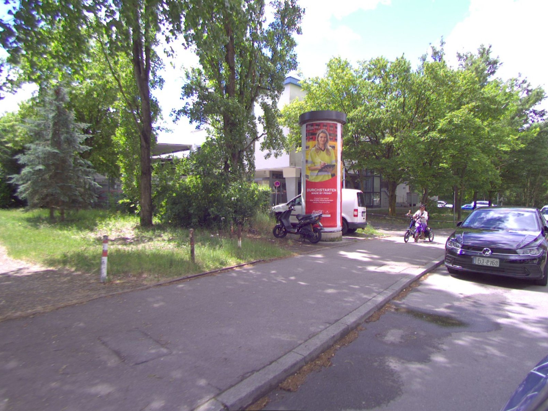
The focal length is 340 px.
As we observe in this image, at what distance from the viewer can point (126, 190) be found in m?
13.0

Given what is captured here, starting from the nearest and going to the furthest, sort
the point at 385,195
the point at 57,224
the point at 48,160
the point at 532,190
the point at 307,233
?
the point at 307,233 < the point at 57,224 < the point at 48,160 < the point at 532,190 < the point at 385,195

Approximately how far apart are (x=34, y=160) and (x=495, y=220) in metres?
16.4

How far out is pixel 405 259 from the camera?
814 cm

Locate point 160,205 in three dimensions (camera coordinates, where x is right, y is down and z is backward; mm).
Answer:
(-4390, 3, -13018)

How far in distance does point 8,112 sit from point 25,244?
2562 centimetres

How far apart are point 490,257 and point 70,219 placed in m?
14.8

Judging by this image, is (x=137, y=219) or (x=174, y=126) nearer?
(x=137, y=219)

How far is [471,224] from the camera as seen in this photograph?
24.8ft

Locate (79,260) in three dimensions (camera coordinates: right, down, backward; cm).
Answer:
(-366, 100, -637)

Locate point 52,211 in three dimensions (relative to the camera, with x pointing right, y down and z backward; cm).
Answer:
(-1010, 26, -1536)

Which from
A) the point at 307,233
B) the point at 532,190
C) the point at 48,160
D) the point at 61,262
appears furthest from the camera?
the point at 532,190

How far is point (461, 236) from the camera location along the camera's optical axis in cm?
692

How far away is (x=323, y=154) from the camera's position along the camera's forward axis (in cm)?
1112

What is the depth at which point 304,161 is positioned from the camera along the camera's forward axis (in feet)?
37.7

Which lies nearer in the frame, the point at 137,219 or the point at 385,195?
the point at 137,219

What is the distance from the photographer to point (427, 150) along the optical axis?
18.8 metres

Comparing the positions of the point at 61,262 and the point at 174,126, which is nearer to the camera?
the point at 61,262

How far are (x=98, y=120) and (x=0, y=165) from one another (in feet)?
26.0

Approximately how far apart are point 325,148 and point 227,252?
5463 millimetres

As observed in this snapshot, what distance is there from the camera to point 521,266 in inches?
245

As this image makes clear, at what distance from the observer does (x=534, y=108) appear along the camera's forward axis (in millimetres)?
29062

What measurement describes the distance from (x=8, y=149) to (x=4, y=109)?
8938mm
